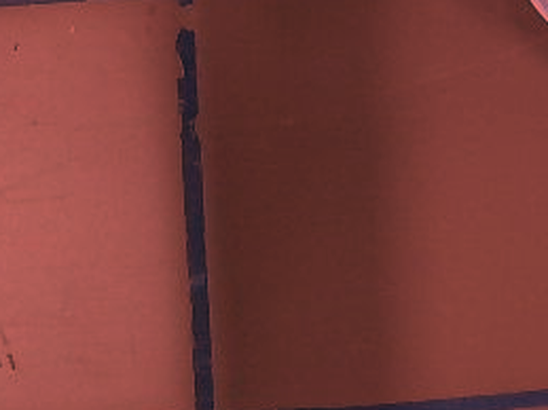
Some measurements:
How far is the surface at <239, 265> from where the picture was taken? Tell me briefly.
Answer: I'd estimate 52.6 centimetres.
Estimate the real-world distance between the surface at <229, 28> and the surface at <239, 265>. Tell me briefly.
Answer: roughly 12.6 centimetres
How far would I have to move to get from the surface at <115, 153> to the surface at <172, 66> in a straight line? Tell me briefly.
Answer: 5.4 centimetres
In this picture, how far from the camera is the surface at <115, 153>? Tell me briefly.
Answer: Maybe 49.9 centimetres.
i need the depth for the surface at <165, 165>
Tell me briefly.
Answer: Somewhere near 50.5 centimetres.
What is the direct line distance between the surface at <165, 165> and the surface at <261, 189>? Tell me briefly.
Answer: 5.1 centimetres
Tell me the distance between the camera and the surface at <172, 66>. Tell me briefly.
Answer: Close to 49.1 centimetres.
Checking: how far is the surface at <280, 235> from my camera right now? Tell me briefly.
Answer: The camera is 52.5 centimetres from the surface at <280, 235>.
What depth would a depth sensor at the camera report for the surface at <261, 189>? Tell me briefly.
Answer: The camera is 51.6 centimetres from the surface at <261, 189>.
